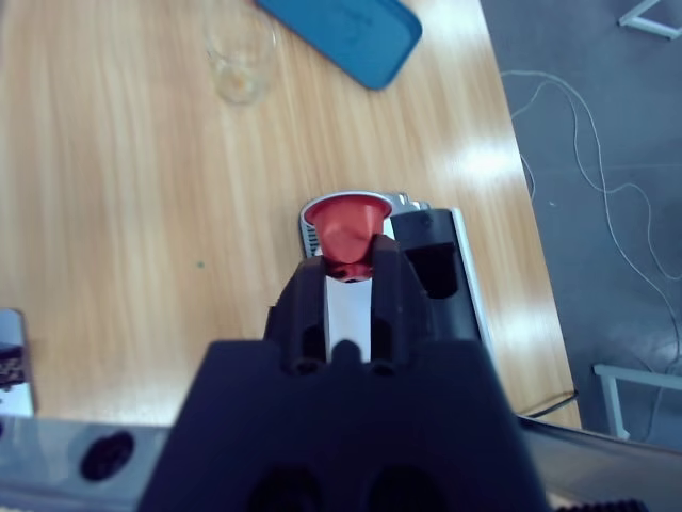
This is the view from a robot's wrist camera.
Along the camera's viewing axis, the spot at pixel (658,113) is 199.1 cm out.
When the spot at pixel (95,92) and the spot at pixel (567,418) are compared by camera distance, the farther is the spot at pixel (567,418).
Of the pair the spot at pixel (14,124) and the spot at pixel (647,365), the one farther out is the spot at pixel (647,365).
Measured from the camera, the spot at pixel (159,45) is 37.9 cm away.
